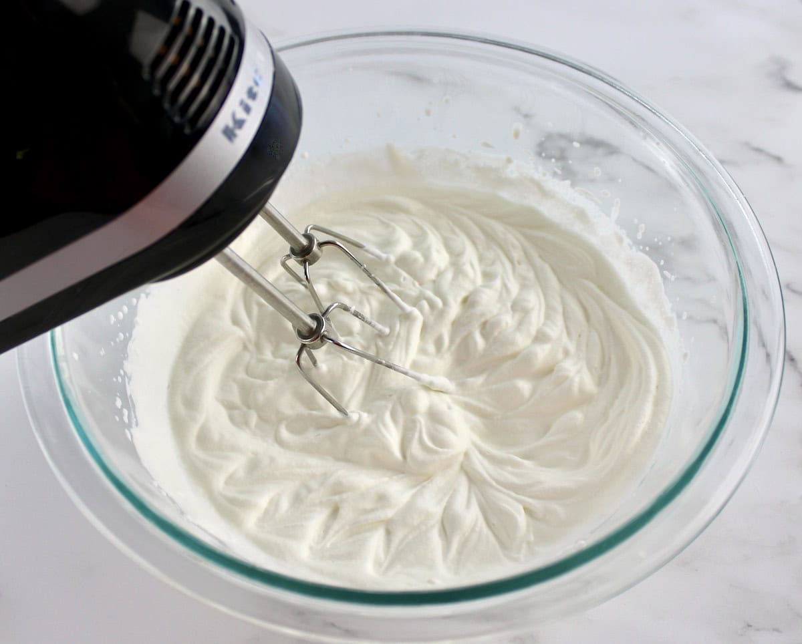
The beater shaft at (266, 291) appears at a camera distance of 38 cm.
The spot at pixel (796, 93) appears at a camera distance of 53 cm.
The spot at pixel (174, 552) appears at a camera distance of 37 cm.
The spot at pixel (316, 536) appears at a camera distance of 41 cm.
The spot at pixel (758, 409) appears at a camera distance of 38 cm.
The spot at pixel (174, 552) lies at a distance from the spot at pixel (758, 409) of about 20 cm.
